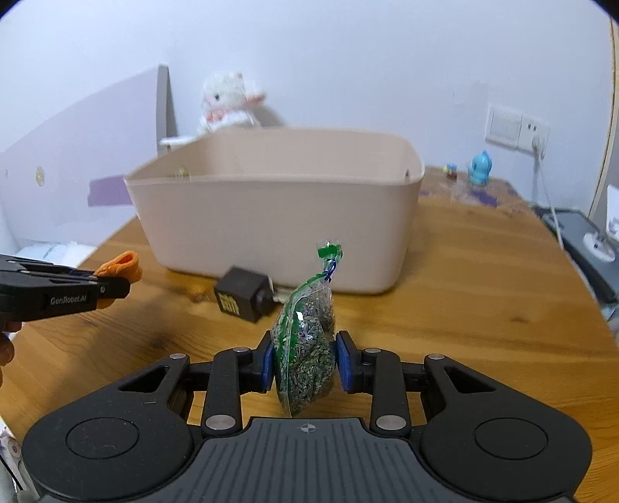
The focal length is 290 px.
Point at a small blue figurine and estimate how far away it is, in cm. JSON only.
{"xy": [480, 168], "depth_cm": 49.1}
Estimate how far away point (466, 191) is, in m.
0.47
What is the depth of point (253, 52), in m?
0.51
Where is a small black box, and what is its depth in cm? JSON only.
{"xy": [243, 294], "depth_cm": 23.2}
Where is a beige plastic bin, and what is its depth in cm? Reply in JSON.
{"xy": [256, 201], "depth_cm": 20.8}
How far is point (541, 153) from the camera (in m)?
0.47
